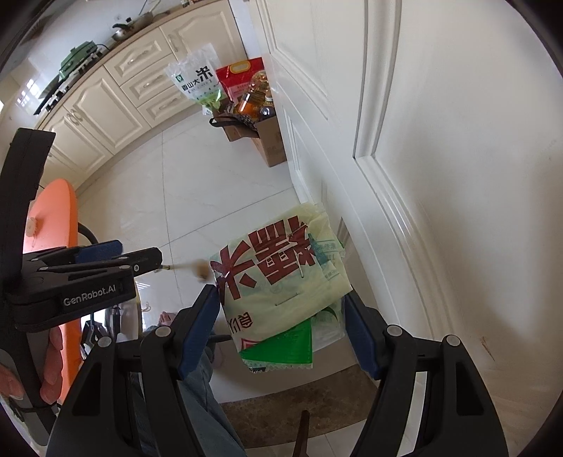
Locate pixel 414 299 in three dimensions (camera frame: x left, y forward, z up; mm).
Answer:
(-123, 161, -62)

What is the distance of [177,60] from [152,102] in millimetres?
356

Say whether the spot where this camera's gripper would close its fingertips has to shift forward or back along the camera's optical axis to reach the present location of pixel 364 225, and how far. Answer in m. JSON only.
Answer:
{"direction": "forward", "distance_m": 0.118}

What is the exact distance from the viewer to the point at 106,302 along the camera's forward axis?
0.283 feet

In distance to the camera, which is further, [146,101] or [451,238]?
[146,101]

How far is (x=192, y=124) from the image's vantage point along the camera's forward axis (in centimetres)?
133.4

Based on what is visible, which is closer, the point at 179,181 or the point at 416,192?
the point at 416,192

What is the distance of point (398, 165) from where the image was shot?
145mm

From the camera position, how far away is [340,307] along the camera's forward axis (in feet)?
0.33

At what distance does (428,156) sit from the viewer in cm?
10.5

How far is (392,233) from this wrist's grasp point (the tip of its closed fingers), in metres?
0.12

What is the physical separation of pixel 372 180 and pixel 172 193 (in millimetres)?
1181

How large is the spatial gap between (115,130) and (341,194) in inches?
66.46

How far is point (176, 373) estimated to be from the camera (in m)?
0.06

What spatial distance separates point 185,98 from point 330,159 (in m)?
1.44

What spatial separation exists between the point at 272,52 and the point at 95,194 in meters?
1.84

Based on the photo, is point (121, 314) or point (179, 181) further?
point (179, 181)

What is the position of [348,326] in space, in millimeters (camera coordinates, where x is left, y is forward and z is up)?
(-35, 95, -47)

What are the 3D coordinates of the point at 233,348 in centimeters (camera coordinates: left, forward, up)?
(18.3, 79.8, -48.9)

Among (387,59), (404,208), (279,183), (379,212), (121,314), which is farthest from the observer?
(279,183)

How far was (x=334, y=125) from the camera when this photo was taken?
0.709 ft

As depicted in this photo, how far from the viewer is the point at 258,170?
1068 mm

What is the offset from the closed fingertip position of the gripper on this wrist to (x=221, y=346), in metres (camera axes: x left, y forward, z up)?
(0.236, 0.676, -0.451)

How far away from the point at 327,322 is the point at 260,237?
0.182 ft

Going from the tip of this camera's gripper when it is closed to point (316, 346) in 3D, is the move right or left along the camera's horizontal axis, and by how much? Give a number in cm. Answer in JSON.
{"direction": "right", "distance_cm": 1.9}

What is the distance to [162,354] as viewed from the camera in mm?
59

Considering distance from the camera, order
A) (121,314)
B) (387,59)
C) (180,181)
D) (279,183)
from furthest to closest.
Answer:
(180,181)
(279,183)
(121,314)
(387,59)
